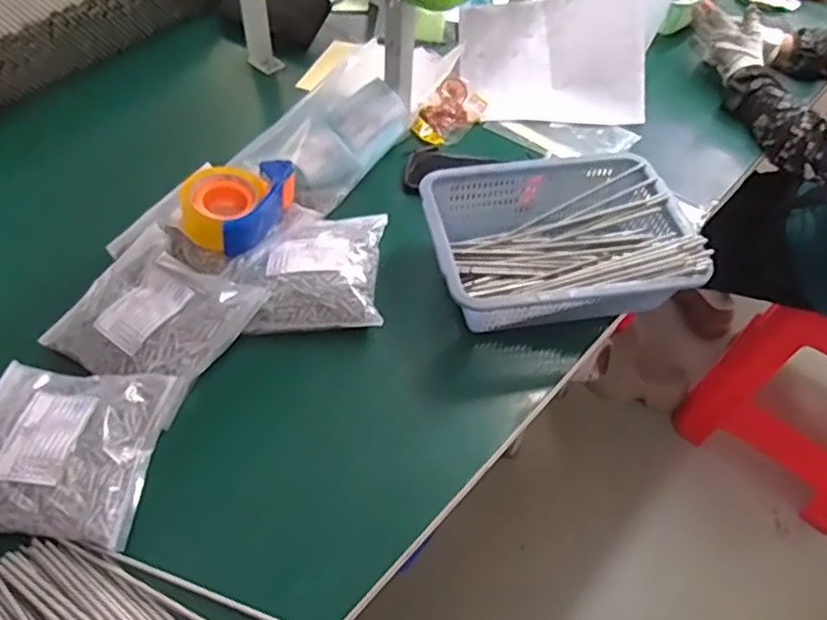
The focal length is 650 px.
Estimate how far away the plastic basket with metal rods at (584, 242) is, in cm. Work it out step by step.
Endpoints: (441, 273), (705, 238)
Physical size: about 33.9 cm
Apparent size = sqrt((705 - 441)^2 + (273 - 238)^2) = 266 px
Depth = focal length * physical size / apparent size = 650 * 33.9 / 266 = 82.8 cm
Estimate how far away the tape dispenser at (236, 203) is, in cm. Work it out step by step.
Endpoints: (179, 196), (294, 196)
Physical size: about 14.9 cm
Apparent size = 294 - 179 = 115 px
Depth = focal length * physical size / apparent size = 650 * 14.9 / 115 = 84.2 cm
